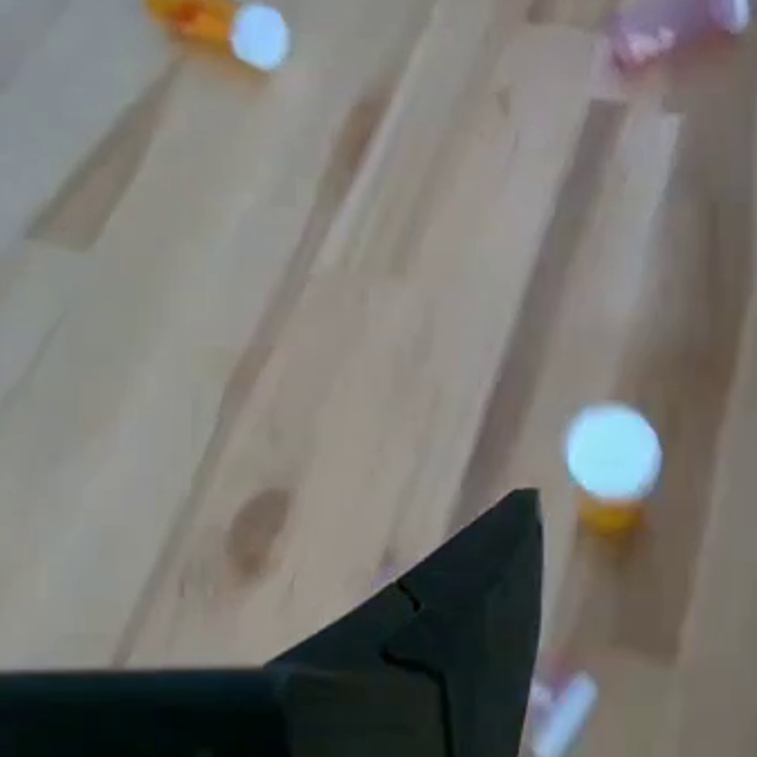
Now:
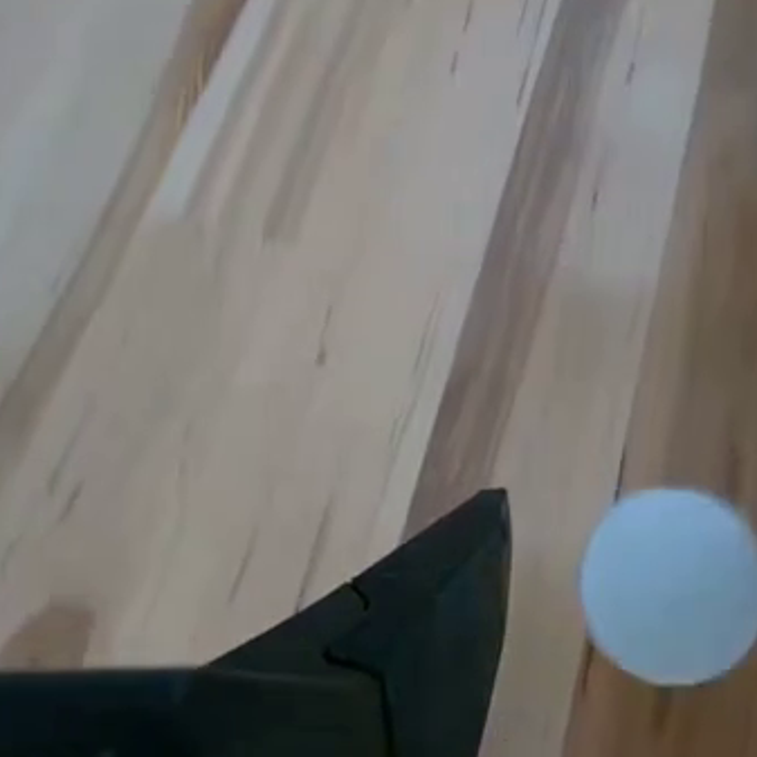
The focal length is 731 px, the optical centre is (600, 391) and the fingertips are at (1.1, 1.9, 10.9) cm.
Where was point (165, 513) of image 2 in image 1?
[327, 446]
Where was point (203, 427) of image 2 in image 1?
[348, 398]
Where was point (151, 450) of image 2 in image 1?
[319, 409]
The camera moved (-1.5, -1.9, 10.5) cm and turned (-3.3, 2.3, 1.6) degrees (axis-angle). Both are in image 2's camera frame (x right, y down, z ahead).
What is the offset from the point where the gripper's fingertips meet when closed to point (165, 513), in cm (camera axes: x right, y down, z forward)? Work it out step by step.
Same point in image 1: (327, 446)
Lens distortion: small
Corrected for the turn = (327, 446) rotated by (3.3, -2.3, -1.6) degrees = (295, 412)
Parallax in x = 295 − 165 = 130 px
Pixels from centre = 295 − 600 = -305 px
Depth = (focal length × move right − pixels from centre × move ahead) ÷ parallax = (731 × (-1.5) − (-305) × 10.5) ÷ 130 = (-1096.5 − (-3202.5)) ÷ 130 = 2106 ÷ 130 = 16.2 cm
Right of the camera ≈ -9.8 cm
Down from the camera ≈ 2.7 cm
From the fingertips = (right, down, depth) − fingertips = (-9.8, 2.7, 16.2) − (1.1, 1.9, 10.9) = (-10.9, 0.8, 5.3) cm
Is that point where the fingertips would close? no
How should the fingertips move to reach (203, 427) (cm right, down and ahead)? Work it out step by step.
Same point in image 1: (348, 398)
Lens distortion: small
Corrected for the turn = (348, 398) rotated by (3.3, -2.3, -1.6) degrees = (314, 363)
Parallax in x = 314 − 203 = 111 px
Pixels from centre = 314 − 600 = -286 px
Depth = (focal length × move right − pixels from centre × move ahead) ÷ parallax = (731 × (-1.5) − (-286) × 10.5) ÷ 111 = (-1096.5 − (-3003)) ÷ 111 = 1906.5 ÷ 111 = 17.2 cm
Right of the camera = (x − centre x) × depth ÷ focal length = (203 − 600) × 17.2 ÷ 731 = -9.3 cm
Down from the camera = (y − centre y) × depth ÷ focal length = (427 − 391) × 17.2 ÷ 731 = 0.8 cm
From the fingertips = (right, down, depth) − fingertips = (-9.3, 0.8, 17.2) − (1.1, 1.9, 10.9) = (-10.4, -1.1, 6.3) cm
Is that point where the fingertips would close? no
